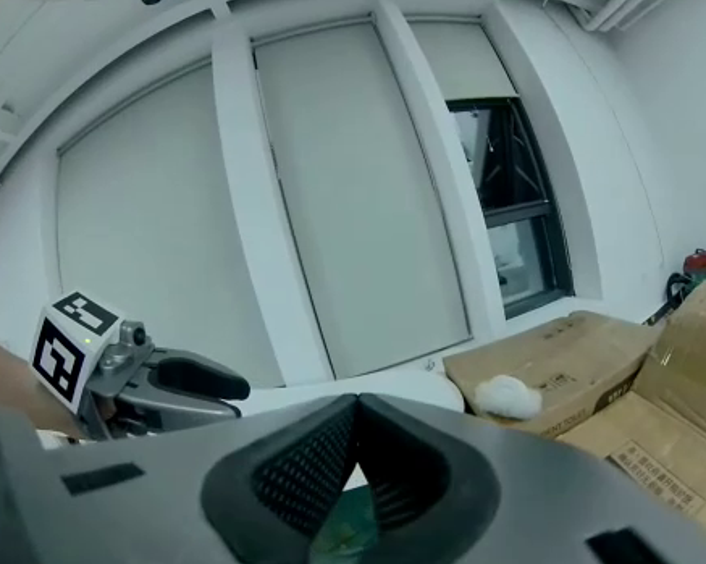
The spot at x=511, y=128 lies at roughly 1.303 m from the camera.
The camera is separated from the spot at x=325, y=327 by 1.220 m.
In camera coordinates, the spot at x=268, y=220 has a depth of 1.024 m.
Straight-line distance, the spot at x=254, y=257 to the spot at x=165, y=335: 0.759 m.
